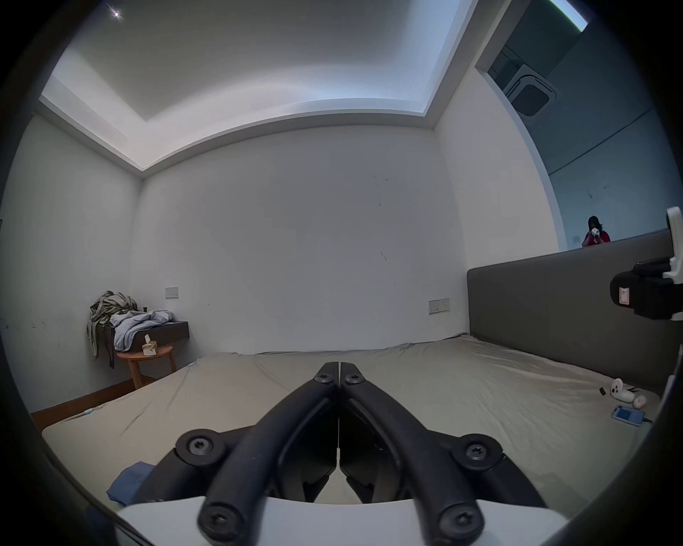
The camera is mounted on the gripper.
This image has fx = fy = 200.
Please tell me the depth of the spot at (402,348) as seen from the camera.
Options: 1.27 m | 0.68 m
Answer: 1.27 m
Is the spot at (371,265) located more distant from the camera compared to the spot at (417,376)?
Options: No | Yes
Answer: Yes
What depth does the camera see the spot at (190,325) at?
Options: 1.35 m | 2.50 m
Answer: 1.35 m
